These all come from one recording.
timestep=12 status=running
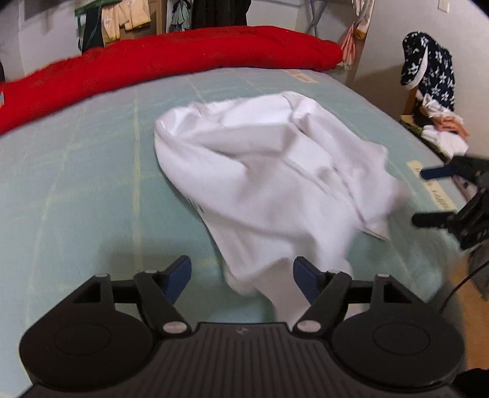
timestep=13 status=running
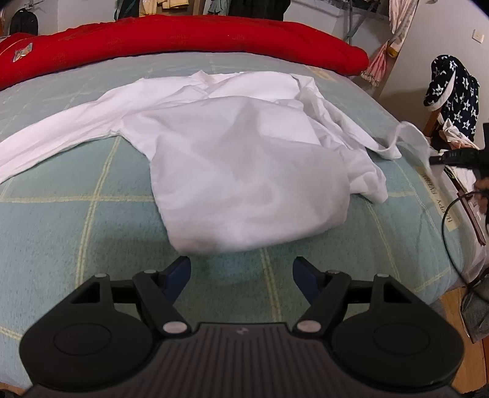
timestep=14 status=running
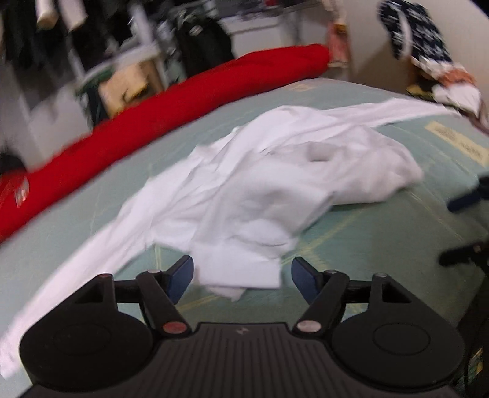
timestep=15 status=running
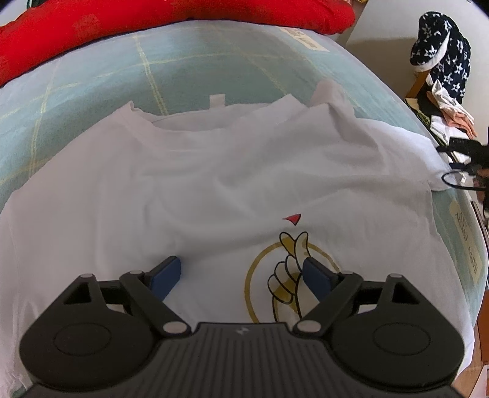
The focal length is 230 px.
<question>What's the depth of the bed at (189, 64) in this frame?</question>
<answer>297 mm</answer>
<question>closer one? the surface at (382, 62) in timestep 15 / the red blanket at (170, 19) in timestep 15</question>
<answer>The red blanket at (170, 19) in timestep 15</answer>
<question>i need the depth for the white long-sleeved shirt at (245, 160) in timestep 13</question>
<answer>177 mm</answer>
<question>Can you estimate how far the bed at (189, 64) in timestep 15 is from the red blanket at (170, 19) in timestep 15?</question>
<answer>223 mm</answer>
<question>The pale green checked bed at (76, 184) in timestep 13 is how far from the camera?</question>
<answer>196 mm</answer>
